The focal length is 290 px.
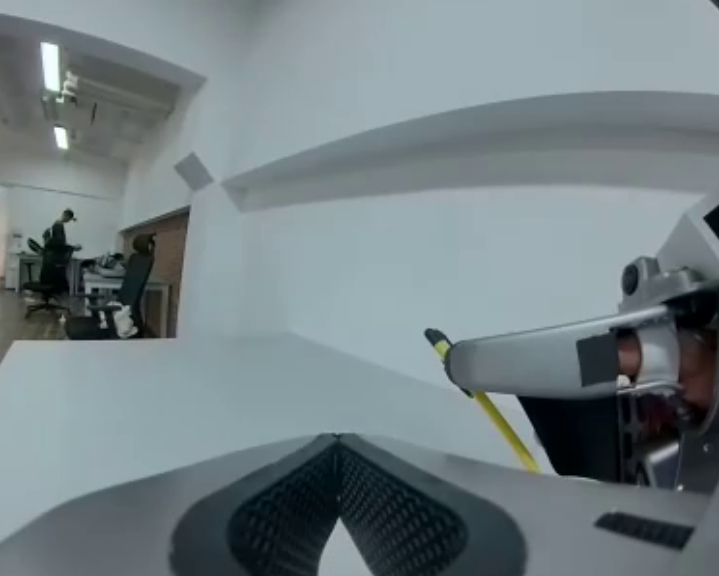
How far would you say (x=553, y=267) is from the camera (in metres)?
0.643

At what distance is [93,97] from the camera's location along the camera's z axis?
216.4 cm

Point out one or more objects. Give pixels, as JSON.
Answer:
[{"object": "knife", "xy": [489, 410]}]

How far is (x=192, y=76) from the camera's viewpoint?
133.0 cm

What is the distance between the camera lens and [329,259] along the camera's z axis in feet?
3.607

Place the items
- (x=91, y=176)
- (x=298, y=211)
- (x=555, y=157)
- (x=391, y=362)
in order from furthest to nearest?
1. (x=91, y=176)
2. (x=298, y=211)
3. (x=391, y=362)
4. (x=555, y=157)

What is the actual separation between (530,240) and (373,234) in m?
0.487

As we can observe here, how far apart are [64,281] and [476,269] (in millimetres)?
4395

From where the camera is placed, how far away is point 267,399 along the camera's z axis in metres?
0.582

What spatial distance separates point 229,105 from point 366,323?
4.914ft

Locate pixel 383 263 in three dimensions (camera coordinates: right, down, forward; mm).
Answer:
(79, -79, 950)

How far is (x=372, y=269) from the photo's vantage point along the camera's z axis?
97.8 cm

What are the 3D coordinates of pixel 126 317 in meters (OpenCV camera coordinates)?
(-1.569, 0.195, 1.628)

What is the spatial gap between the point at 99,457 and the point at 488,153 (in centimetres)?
104.7

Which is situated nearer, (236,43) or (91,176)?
(236,43)

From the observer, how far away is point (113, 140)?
3.300 metres

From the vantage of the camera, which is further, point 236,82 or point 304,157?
point 236,82

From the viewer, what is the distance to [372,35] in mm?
834
